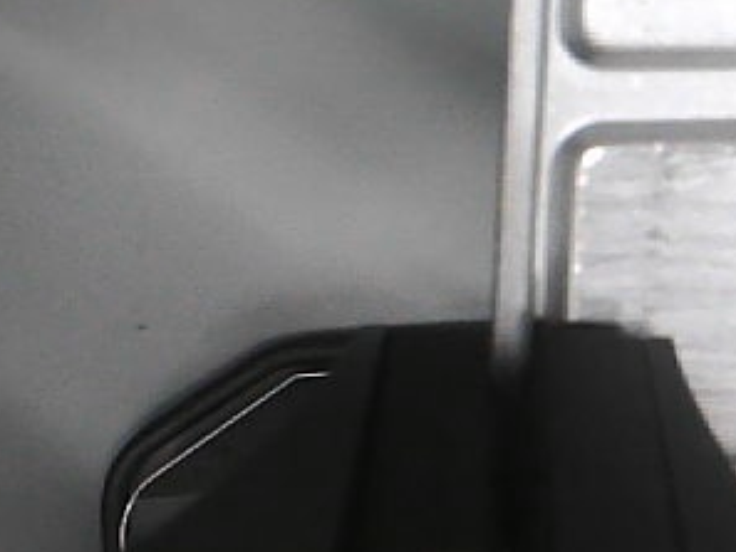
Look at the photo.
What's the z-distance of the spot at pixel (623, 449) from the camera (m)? About 0.093 meters.
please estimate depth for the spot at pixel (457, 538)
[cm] About 8.8 centimeters.
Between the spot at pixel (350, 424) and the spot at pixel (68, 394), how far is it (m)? About 0.891 meters.
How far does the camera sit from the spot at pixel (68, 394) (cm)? About 95.7 centimeters.
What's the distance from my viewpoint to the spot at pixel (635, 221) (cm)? About 13.0 centimeters.
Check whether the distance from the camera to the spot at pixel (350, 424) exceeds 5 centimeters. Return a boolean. True
